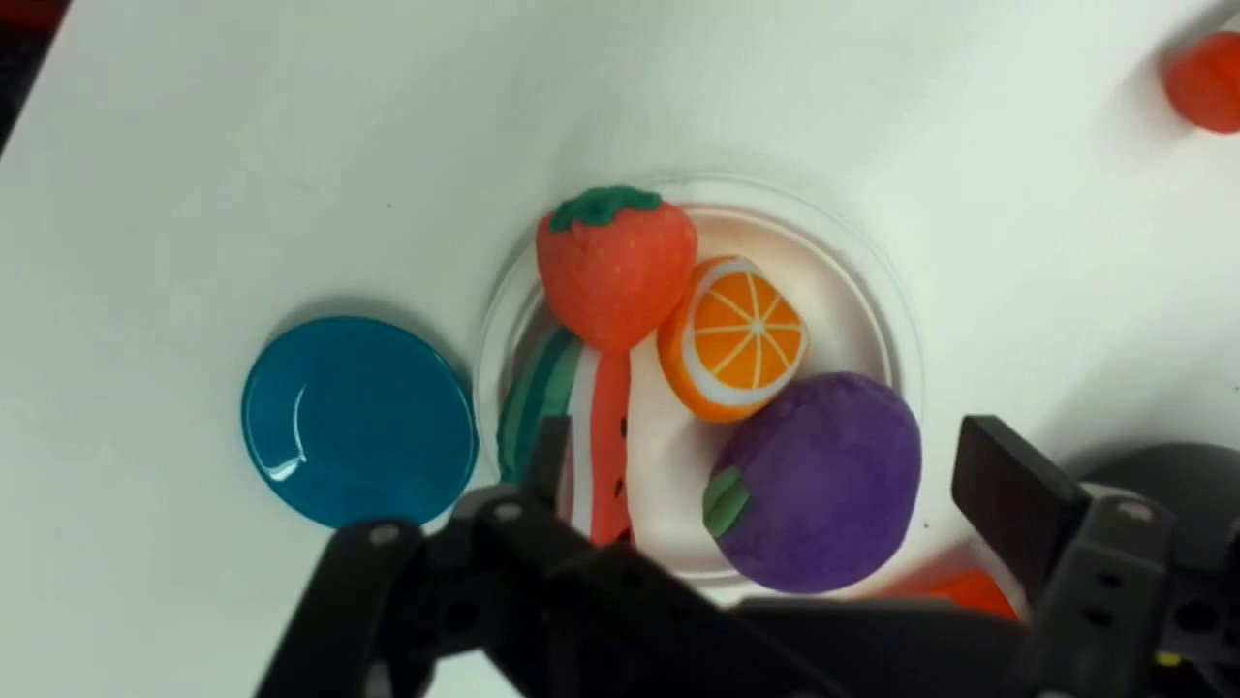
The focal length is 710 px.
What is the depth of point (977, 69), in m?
0.260
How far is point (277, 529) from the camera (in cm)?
32.7
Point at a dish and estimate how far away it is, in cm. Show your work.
Location: (358, 422)
Opposite edges: (242, 428), (471, 414)
Span in the image = √((471 - 242)² + (428 - 414)²) = 229 px
True span ≈ 9.7 cm
Depth = focal length · true span / span in the image = 710 · 9.7 / 229 = 30.1 cm
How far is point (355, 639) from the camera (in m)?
0.087
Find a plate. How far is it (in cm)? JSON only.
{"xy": [842, 312], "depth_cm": 28.3}
